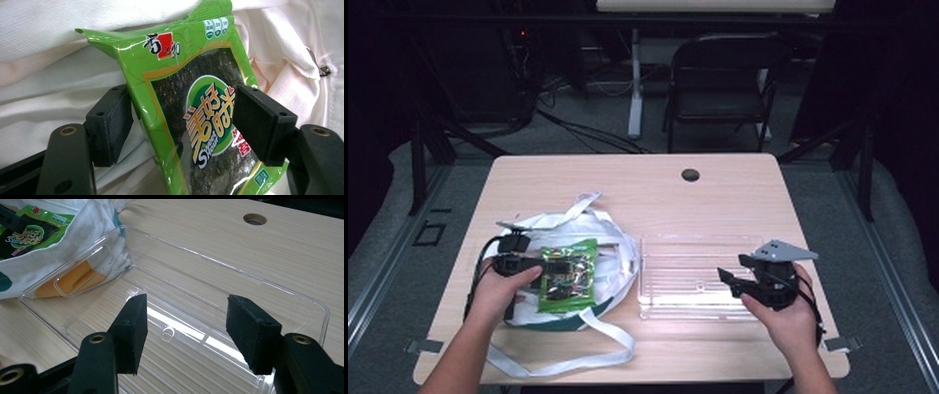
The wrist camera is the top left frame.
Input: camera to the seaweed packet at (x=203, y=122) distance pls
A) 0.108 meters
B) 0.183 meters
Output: A)
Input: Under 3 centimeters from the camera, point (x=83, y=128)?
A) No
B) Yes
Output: A)
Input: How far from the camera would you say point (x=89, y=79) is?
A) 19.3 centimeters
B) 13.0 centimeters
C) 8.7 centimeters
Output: B)
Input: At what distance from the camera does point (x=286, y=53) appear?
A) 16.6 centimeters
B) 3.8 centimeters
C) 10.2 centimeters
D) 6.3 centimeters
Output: A)
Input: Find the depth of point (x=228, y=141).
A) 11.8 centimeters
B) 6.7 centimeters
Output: A)
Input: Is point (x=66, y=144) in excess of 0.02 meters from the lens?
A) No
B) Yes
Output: B)
